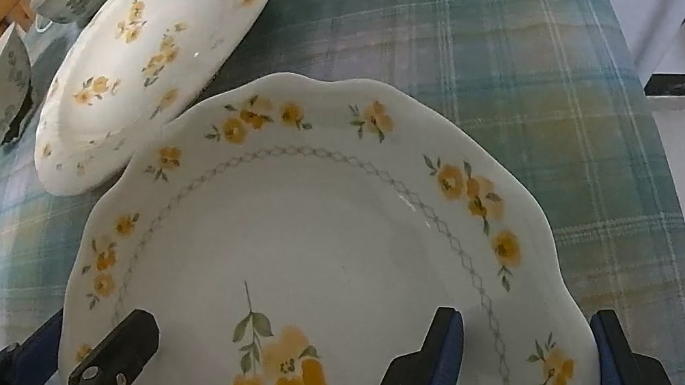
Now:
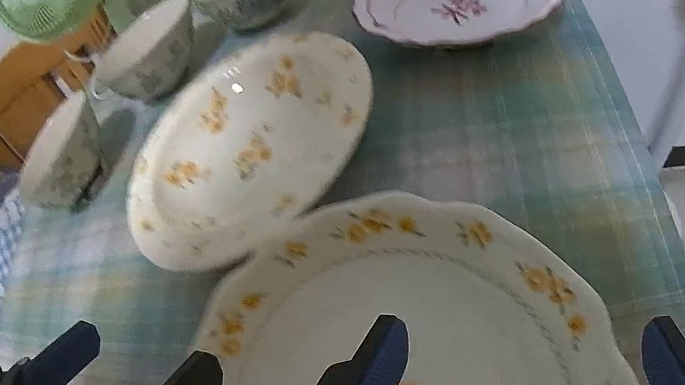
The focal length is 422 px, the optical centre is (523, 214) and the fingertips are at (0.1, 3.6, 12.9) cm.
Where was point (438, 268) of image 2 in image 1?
[327, 171]
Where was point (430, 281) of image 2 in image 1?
[319, 189]
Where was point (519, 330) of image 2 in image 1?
[429, 255]
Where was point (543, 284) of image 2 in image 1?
[461, 187]
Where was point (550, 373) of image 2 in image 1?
[470, 316]
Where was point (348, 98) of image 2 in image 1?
out of view
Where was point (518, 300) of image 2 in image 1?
[428, 212]
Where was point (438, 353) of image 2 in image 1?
[325, 286]
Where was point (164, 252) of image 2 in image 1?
[56, 176]
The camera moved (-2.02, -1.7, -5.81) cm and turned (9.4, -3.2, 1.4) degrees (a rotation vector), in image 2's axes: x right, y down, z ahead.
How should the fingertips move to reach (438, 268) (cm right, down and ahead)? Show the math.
Match in image 1: (327, 171)
Lens distortion: too large to triangulate
Depth ≈ 20.3 cm
Right of the camera ≈ -4.2 cm
Down from the camera ≈ 2.7 cm
From the fingertips = (right, down, depth) − fingertips = (-4.2, 2.7, 20.3) − (0.1, 3.6, 12.9) = (-4.3, -0.9, 7.4) cm
Would the fingertips close on that exact spot? no
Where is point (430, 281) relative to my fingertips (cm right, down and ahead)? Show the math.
Match in image 1: (319, 189)
Lens distortion: too large to triangulate
Depth ≈ 20.2 cm
Right of the camera ≈ -4.6 cm
Down from the camera ≈ 3.3 cm
From the fingertips = (right, down, depth) − fingertips = (-4.6, 3.3, 20.2) − (0.1, 3.6, 12.9) = (-4.7, -0.3, 7.3) cm
Would the fingertips close on that exact spot? no
